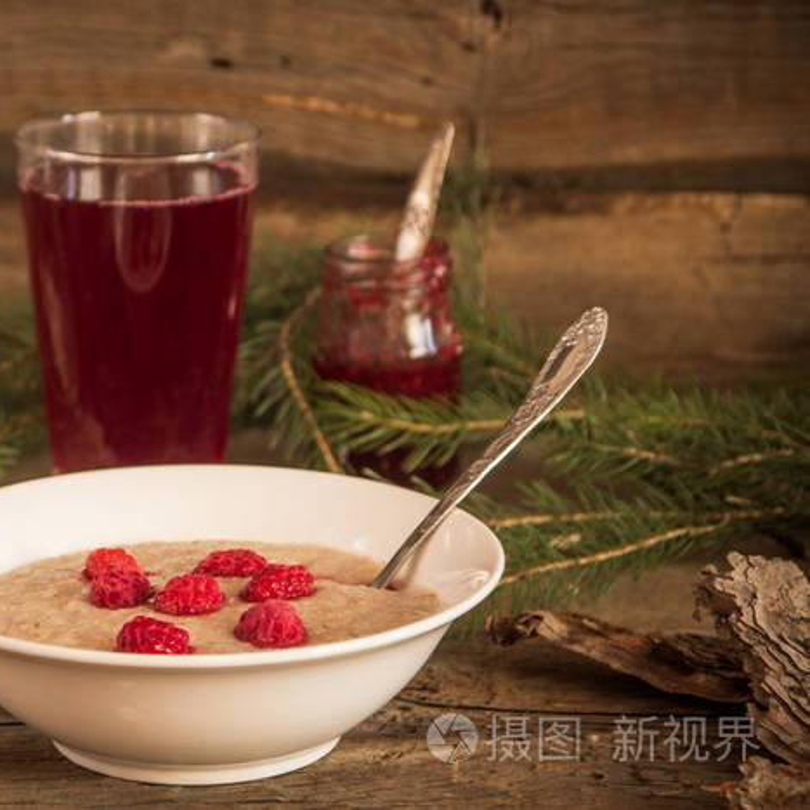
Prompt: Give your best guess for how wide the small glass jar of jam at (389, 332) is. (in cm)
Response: approx. 5.3 cm

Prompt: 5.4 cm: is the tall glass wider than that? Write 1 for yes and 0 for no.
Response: 1

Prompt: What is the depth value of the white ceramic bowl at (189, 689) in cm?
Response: approx. 63.0 cm

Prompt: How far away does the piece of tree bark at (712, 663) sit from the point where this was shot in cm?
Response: approx. 72.2 cm

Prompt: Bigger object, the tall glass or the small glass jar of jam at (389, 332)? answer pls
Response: the tall glass

